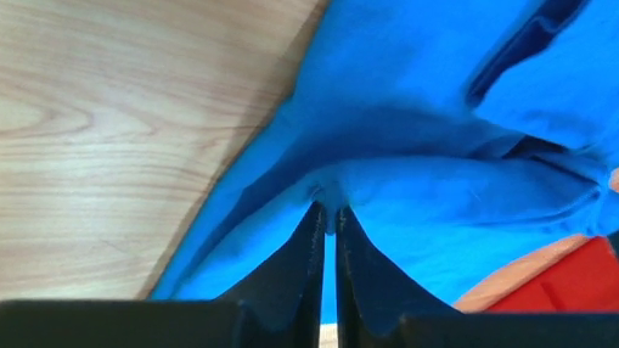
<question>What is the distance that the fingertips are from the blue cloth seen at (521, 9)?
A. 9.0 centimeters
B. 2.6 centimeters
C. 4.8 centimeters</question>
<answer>A. 9.0 centimeters</answer>
